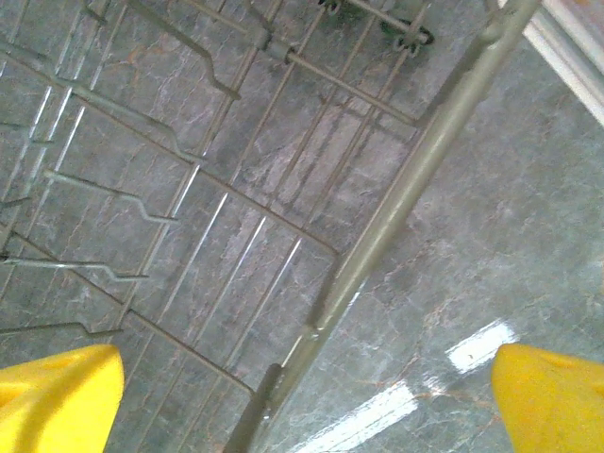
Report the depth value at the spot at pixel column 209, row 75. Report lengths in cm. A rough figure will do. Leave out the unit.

26

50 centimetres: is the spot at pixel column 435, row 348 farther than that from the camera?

no

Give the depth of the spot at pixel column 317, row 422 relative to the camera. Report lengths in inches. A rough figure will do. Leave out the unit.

11

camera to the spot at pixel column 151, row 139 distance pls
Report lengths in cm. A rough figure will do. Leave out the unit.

28

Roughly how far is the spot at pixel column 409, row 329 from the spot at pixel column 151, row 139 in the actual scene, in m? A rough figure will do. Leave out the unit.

0.23

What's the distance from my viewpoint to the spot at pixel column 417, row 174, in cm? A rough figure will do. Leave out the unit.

9

